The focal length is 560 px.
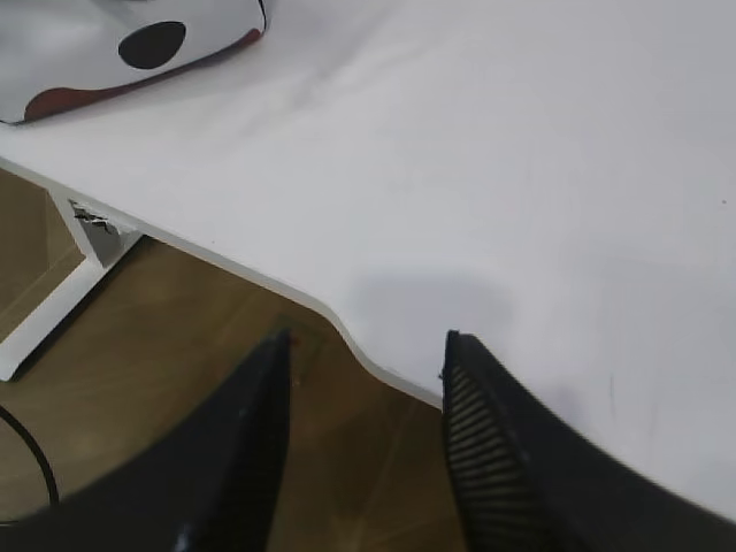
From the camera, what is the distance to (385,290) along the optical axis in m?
0.36

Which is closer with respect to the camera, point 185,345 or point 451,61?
point 451,61

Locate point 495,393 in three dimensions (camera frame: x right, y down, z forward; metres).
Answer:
(0.020, 0.022, 0.092)

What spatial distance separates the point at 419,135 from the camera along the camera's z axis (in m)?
0.45

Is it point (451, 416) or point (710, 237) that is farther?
point (710, 237)

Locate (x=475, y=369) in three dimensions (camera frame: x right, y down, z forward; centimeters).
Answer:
(1.9, 2.0, 10.0)

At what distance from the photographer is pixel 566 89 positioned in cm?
50.4

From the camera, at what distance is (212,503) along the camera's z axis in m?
0.07

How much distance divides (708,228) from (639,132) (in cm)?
10.4

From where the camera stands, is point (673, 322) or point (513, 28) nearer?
point (673, 322)

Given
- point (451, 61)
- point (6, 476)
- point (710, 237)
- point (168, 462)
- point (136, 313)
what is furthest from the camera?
point (136, 313)

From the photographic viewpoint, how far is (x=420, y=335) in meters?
0.35

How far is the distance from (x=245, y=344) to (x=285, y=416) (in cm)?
118.8

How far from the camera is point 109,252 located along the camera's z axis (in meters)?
1.35

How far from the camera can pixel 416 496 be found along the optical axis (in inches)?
43.00

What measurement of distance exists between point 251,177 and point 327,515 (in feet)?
2.77

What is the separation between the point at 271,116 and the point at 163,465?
40.7 centimetres

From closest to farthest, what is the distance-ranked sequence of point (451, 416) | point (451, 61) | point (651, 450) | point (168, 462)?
point (168, 462), point (451, 416), point (651, 450), point (451, 61)

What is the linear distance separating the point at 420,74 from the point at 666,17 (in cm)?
28.9

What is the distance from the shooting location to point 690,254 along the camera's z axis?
1.317 feet

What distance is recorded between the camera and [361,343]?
342mm

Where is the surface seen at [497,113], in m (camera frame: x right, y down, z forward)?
(0.107, -0.120, 0.477)

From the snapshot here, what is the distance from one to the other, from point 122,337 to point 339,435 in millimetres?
527
